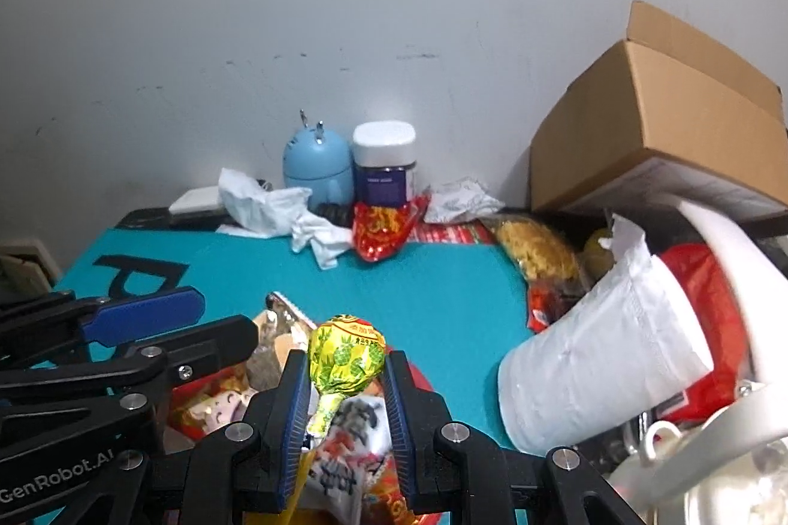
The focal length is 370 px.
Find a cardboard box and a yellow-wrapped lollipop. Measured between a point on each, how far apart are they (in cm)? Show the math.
Cardboard box: at (592, 157), depth ≈ 23.4 cm
Yellow-wrapped lollipop: at (346, 349), depth ≈ 11.1 cm
Gap across the image ≈ 22.1 cm
Depth gap = 23.4 - 11.1 = 12.3 cm
Total distance = sqrt(gap across the image^2 + depth gap^2) = sqrt(22.1^2 + 12.3^2) = 25.3 cm
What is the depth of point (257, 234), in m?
0.43
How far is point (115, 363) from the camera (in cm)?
8.8
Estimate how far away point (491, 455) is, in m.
0.07
